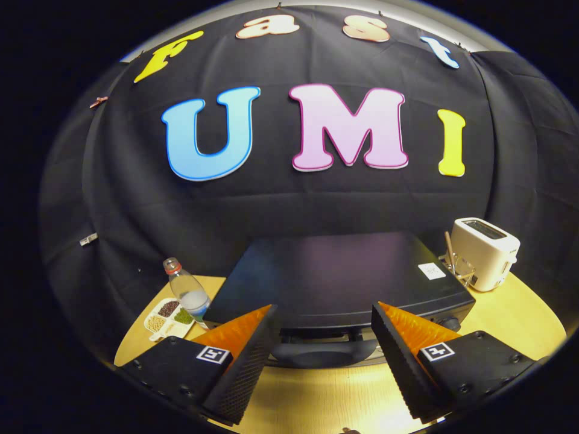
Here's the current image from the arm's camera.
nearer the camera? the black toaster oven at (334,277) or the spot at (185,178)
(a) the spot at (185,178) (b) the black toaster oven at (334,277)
b

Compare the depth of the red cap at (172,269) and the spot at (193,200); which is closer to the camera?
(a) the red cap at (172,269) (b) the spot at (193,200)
a

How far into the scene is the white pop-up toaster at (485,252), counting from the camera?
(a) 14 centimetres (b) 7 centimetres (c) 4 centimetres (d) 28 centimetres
d

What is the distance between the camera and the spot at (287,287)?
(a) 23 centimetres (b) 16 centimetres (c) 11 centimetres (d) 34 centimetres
a

